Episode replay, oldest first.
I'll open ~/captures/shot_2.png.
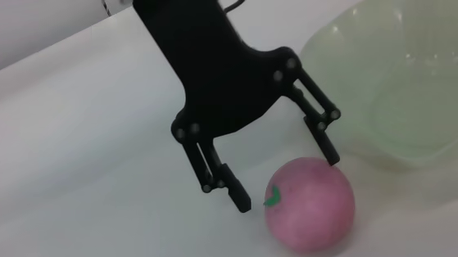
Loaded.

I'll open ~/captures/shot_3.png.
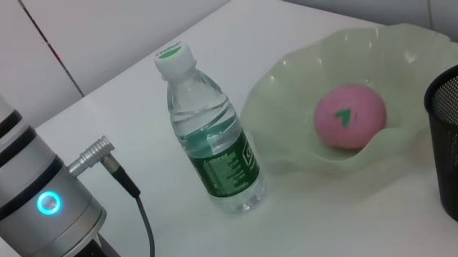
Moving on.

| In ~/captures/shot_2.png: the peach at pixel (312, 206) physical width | 61 mm. |
